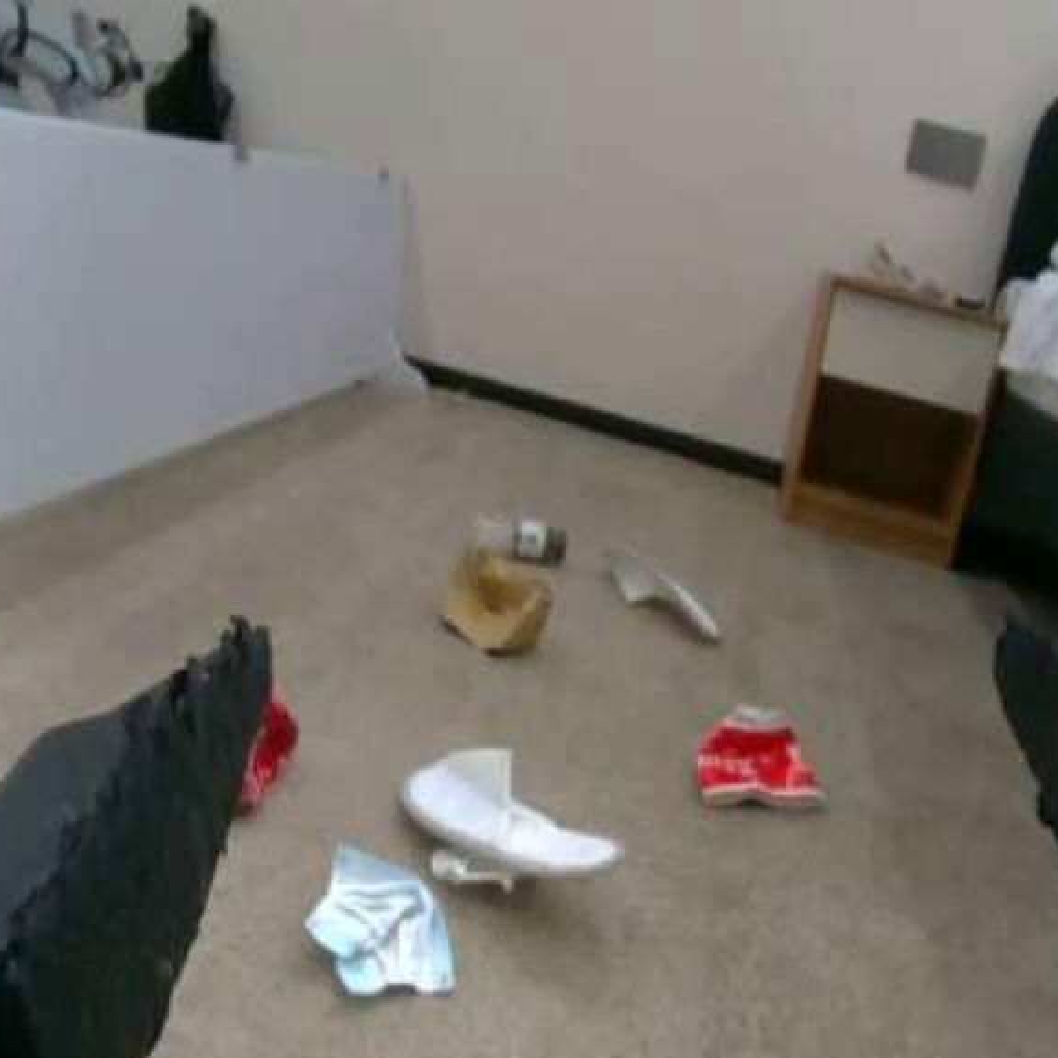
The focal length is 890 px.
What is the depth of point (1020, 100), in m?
2.120
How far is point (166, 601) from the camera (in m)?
1.186
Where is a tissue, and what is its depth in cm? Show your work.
Location: (382, 922)
Endpoints: (305, 921), (449, 921)
Apparent size = 449 - 305 = 144 px
Physical size: about 12.0 cm
Depth = focal length * physical size / apparent size = 890 * 12.0 / 144 = 74.2 cm
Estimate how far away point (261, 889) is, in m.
0.789
